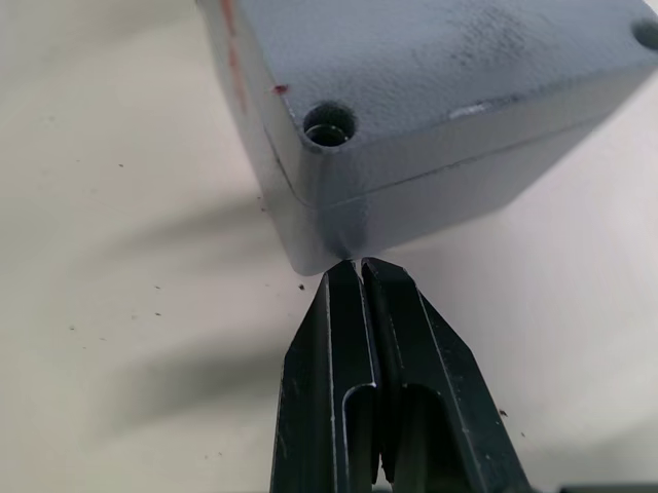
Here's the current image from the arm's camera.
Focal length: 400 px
farther from viewpoint point [382, 455] vs the box at [411, 211] - the box at [411, 211]
camera range to point [223, 332] - 10 centimeters
point [478, 90] distance from lens - 6 centimeters
